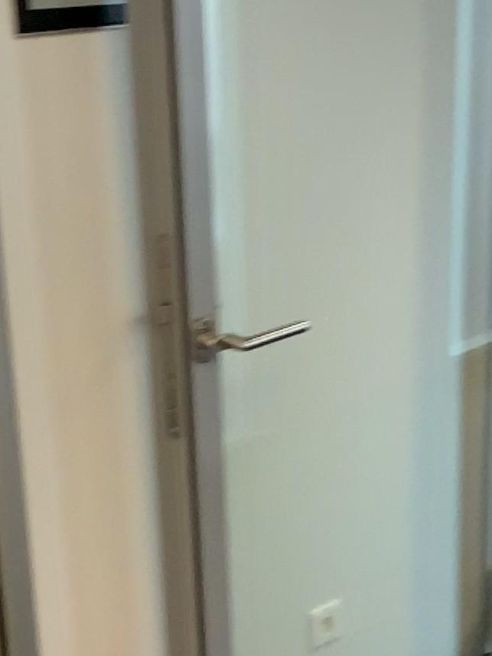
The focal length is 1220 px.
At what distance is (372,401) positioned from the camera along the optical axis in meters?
2.41

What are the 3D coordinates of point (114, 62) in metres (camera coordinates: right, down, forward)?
(-0.19, -0.38, 1.74)

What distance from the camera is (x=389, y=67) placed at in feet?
7.39

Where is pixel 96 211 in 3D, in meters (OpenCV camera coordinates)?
(-0.23, -0.18, 1.87)

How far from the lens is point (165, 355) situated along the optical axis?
183cm

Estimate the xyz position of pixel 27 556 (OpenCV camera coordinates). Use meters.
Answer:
(-0.35, 0.36, 1.91)

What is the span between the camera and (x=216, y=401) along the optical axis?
2.12 metres

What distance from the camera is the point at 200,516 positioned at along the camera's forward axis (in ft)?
6.49

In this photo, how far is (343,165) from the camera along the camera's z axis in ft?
7.30

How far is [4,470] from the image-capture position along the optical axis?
6.06 ft

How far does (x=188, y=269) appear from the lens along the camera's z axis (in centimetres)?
182

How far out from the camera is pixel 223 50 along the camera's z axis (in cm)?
198
